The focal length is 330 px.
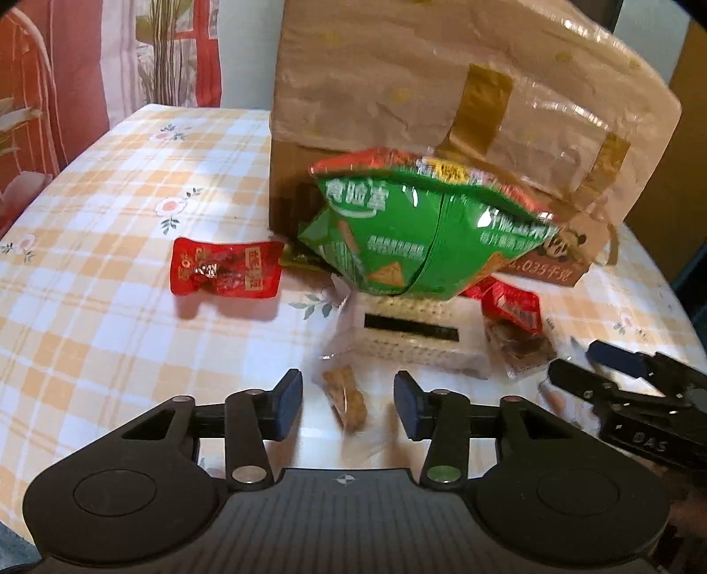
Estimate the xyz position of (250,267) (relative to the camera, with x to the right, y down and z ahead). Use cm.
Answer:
(-6.4, -2.2, 21.3)

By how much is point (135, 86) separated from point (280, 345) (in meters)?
0.566

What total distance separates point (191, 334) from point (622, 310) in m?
0.409

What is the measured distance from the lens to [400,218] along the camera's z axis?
134 mm

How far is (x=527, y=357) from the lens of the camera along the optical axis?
0.211 meters

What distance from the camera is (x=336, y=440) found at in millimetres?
161

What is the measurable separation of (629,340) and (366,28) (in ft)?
1.158

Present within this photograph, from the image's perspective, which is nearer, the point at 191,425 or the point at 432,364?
the point at 191,425

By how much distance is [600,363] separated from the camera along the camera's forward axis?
206 millimetres

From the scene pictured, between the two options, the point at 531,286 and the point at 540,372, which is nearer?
the point at 540,372

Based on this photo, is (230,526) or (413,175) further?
(413,175)

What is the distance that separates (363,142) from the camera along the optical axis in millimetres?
180

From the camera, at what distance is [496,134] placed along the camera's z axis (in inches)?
6.53

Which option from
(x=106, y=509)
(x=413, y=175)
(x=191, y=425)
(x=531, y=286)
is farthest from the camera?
(x=531, y=286)

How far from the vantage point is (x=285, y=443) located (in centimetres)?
15.6

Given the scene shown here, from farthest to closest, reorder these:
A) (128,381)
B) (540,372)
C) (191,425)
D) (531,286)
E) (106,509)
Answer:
(531,286), (540,372), (128,381), (191,425), (106,509)

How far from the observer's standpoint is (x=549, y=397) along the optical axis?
7.64 inches

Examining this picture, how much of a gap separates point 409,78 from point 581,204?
15.9cm

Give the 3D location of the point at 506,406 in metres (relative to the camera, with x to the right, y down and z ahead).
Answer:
(0.048, 0.032, 0.088)

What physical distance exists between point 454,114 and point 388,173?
8.1cm

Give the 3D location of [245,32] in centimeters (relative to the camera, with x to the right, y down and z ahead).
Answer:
(-33.4, -89.6, 79.1)

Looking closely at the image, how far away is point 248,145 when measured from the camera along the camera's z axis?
0.340m

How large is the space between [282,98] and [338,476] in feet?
0.607
